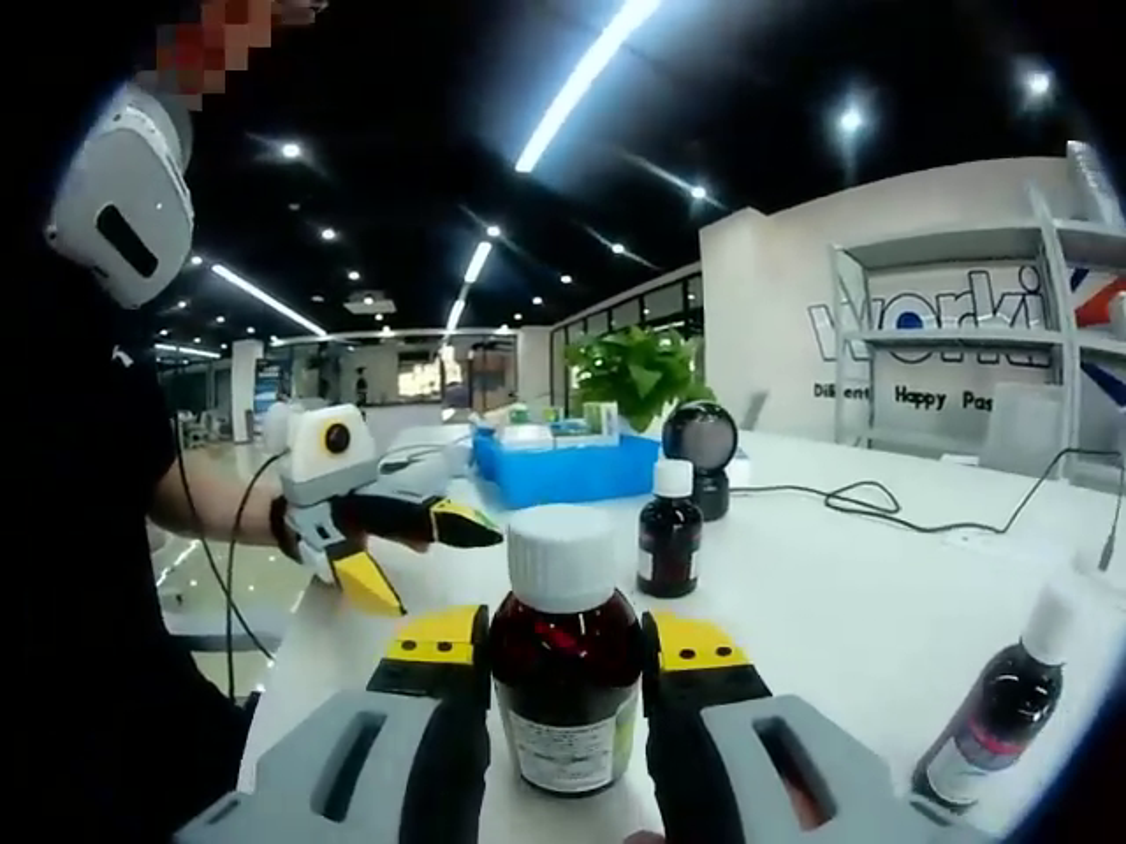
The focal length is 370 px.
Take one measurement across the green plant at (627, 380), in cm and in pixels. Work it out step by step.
Physical size: about 26.8 cm
Opposite edges: (579, 395), (692, 361)
Size in the image = sqrt((692 - 579)^2 + (395 - 361)^2) = 118 px
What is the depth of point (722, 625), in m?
0.210
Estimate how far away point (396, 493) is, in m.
0.241
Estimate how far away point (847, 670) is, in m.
0.136
